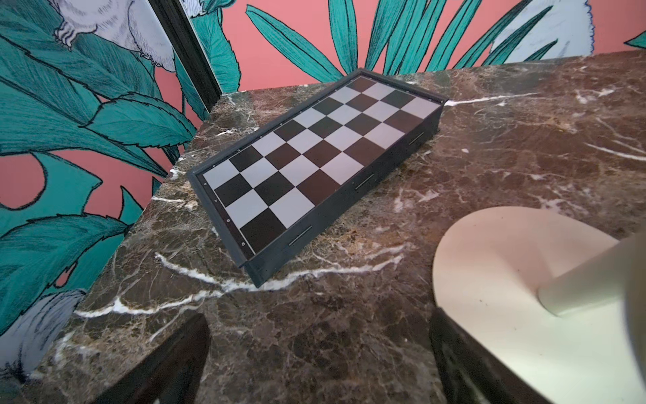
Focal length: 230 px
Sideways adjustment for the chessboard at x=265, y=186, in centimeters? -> Roughly 4.5 cm left for the chessboard at x=265, y=186.
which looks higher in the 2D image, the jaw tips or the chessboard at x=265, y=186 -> In the 2D image, the chessboard at x=265, y=186 appears higher than the jaw tips.
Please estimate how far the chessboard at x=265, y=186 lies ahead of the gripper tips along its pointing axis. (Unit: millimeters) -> Roughly 119 mm ahead of the tips.
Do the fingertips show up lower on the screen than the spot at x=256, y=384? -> No.
